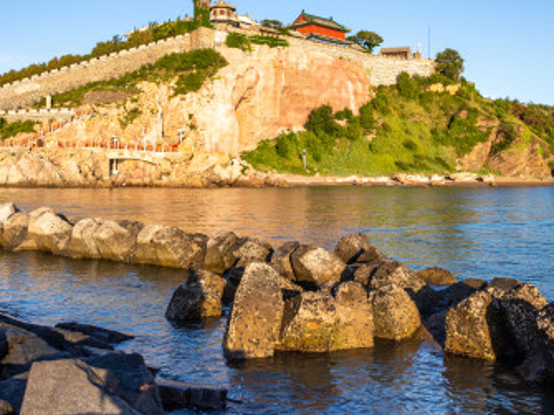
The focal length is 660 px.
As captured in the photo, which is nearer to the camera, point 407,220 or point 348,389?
point 348,389

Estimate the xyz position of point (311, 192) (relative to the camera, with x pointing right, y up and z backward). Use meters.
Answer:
(2.94, 1.32, -57.12)

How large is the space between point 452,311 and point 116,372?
6.62 metres

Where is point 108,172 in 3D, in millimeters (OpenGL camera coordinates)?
(-15709, 3252, -60955)

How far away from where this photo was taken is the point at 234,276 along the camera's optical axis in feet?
52.5

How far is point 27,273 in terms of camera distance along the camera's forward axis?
60.2 feet

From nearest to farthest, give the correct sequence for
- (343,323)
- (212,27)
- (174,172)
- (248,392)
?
(248,392) < (343,323) < (174,172) < (212,27)

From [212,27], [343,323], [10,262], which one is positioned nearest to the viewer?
[343,323]

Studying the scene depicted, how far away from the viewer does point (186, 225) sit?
27.5 metres

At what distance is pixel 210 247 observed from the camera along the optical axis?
62.6 ft

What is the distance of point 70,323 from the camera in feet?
39.1

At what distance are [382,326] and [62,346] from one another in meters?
5.55

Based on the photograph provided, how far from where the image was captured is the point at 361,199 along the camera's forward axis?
164 feet

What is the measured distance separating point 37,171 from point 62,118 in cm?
894

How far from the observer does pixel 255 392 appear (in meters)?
9.04

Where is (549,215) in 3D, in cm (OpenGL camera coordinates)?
(1630, -46, -4013)

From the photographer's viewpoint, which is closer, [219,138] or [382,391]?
[382,391]

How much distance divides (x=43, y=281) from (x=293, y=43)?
66079 mm

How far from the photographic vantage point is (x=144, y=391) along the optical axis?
236 inches

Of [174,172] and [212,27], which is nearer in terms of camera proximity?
[174,172]

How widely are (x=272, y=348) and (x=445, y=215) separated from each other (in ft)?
91.9

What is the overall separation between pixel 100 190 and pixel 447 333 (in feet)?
154

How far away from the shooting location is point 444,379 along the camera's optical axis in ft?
32.4
